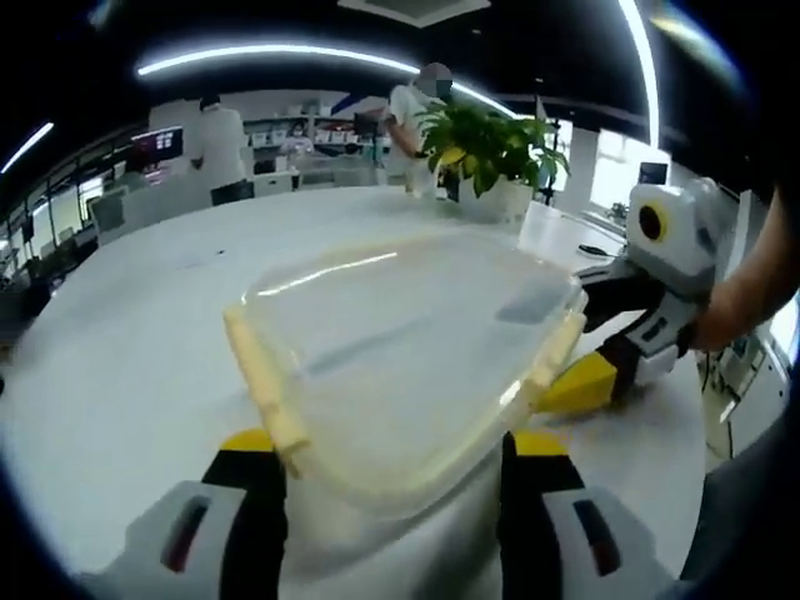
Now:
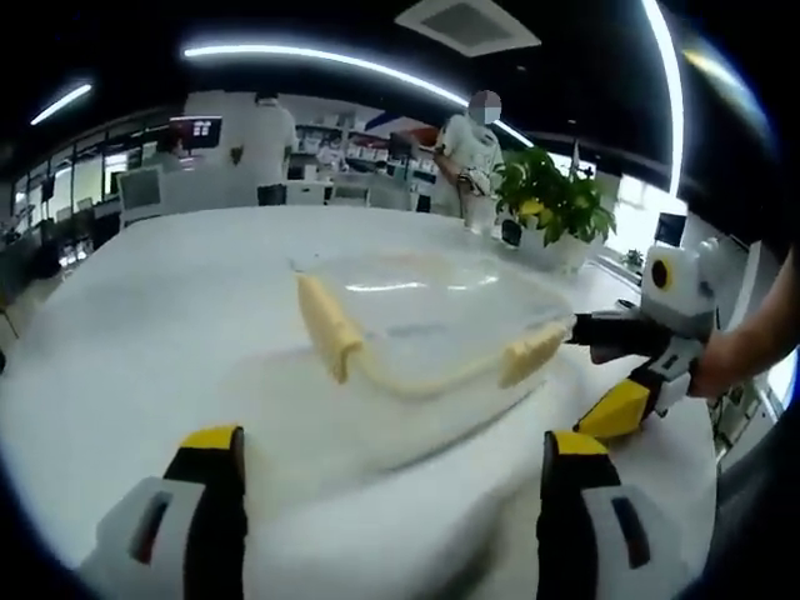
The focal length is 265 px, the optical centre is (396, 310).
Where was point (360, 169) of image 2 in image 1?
[331, 153]
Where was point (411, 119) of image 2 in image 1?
[377, 97]
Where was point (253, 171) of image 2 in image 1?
[211, 174]
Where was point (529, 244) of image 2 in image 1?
[467, 198]
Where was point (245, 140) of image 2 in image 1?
[204, 145]
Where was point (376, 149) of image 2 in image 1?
[346, 131]
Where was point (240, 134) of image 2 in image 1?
[199, 140]
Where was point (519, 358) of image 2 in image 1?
moved
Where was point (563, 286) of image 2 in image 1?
[498, 236]
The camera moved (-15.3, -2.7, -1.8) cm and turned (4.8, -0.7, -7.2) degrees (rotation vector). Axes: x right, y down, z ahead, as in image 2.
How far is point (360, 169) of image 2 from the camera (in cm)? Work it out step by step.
Match in image 1: (331, 153)
Lens distortion: too large to triangulate
Depth by eye ≈ 495.1 cm
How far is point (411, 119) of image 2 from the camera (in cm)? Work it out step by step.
Match in image 1: (377, 97)
Lens distortion: too large to triangulate
Depth by eye ≈ 475.4 cm
